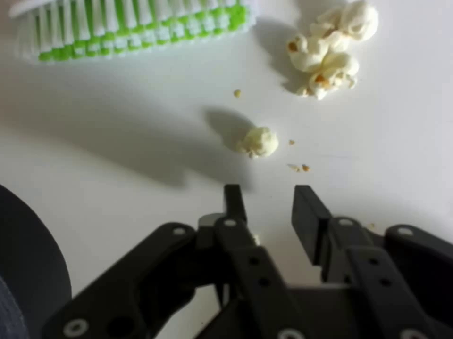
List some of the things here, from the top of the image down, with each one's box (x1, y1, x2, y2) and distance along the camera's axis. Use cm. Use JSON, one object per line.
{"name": "green and white brush", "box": [10, 0, 259, 62], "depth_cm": 14.0}
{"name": "white popcorn piece", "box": [338, 0, 378, 41], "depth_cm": 15.4}
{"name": "white popcorn piece", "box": [287, 34, 329, 73], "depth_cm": 15.8}
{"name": "white popcorn piece", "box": [297, 52, 359, 100], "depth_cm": 15.8}
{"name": "white popcorn piece", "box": [237, 127, 279, 159], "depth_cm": 17.2}

